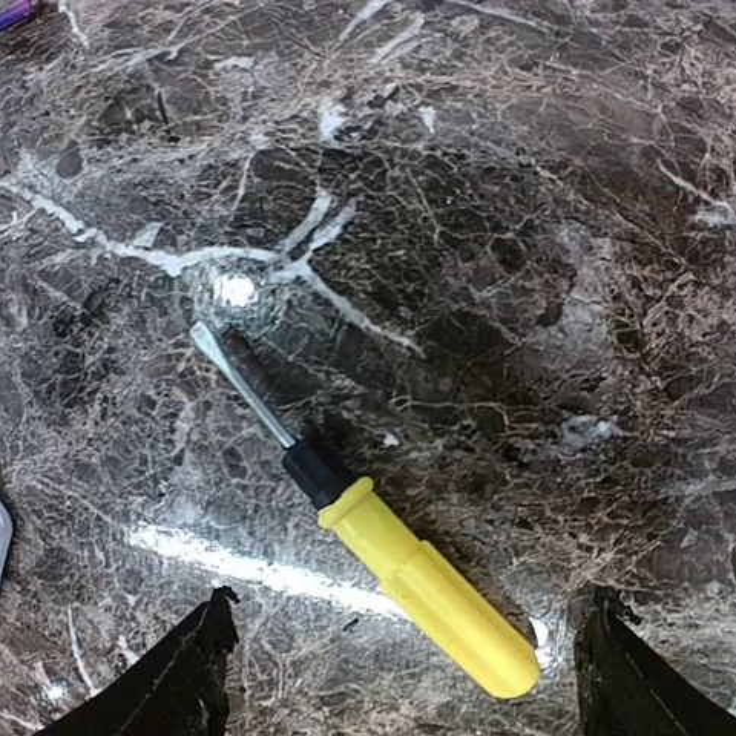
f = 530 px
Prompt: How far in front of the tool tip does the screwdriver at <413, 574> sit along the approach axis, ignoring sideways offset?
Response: 0.034 m

